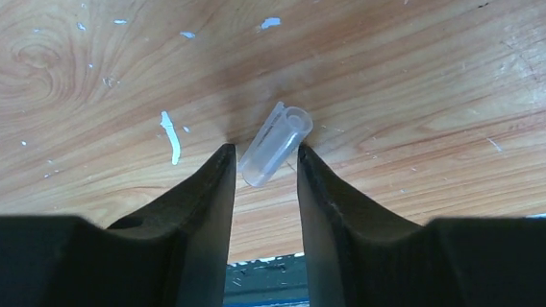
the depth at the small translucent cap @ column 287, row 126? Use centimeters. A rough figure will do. Around 13 cm.
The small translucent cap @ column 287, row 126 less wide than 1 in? Yes.
